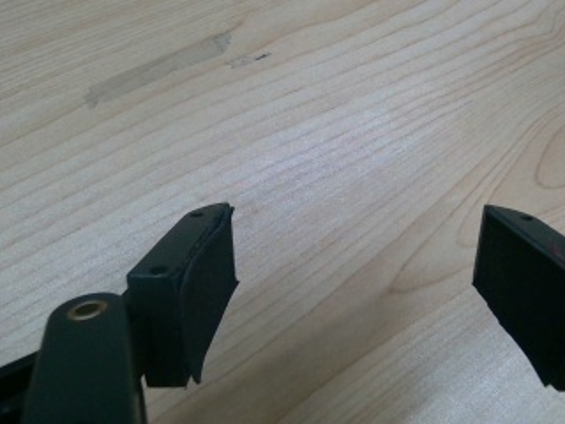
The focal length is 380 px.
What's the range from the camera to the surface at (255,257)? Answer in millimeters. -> 129 millimeters.
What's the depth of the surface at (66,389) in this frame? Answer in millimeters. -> 51 millimeters.
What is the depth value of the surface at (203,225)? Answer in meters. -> 0.086 meters.
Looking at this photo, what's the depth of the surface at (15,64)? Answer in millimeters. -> 156 millimeters.
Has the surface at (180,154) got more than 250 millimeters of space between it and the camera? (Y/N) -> N.
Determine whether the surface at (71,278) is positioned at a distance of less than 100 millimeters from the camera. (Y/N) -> N.
